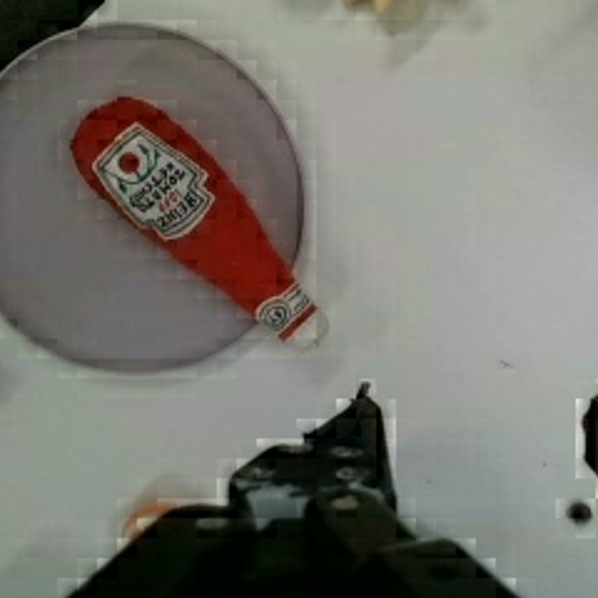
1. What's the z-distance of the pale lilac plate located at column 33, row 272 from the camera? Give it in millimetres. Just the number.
530
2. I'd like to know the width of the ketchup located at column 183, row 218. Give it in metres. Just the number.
0.061
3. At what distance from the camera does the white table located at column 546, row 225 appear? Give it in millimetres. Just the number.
544
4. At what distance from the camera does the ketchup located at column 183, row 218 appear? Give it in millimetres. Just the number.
499
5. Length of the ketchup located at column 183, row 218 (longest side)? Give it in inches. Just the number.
8.3
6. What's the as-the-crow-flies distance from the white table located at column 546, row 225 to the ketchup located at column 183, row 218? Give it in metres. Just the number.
0.252
